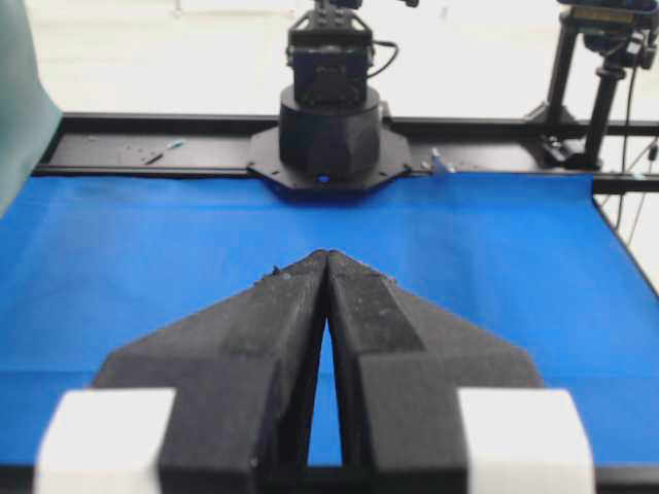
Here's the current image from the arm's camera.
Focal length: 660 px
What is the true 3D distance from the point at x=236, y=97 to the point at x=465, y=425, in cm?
About 265.1 centimeters, straight-line.
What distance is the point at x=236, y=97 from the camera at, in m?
2.635 meters from the camera.
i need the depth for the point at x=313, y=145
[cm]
Estimated at 73.6 centimeters.
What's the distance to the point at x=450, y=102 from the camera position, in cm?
About 246.5 centimeters from the camera.
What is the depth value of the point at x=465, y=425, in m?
Approximately 0.078 meters.
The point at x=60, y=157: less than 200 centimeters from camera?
yep
